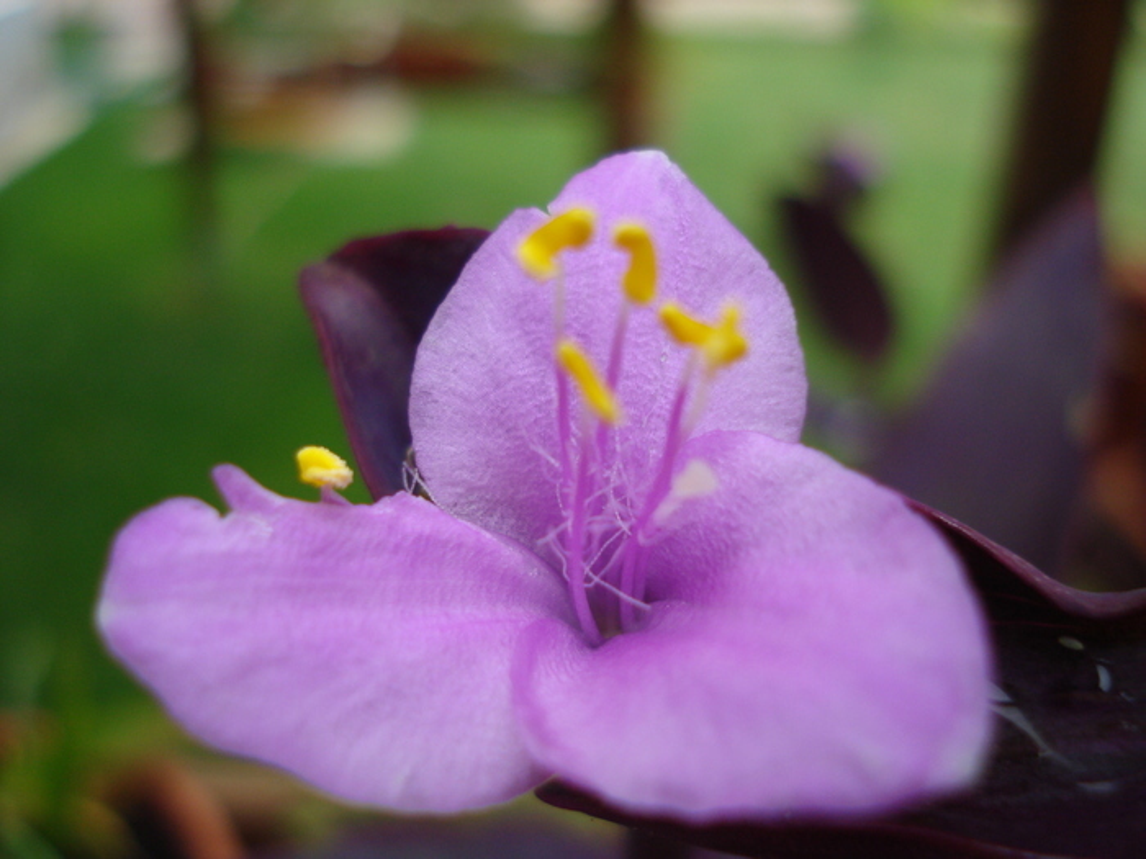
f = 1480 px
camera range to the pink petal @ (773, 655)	4 centimetres
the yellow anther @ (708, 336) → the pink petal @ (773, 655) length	1 centimetre
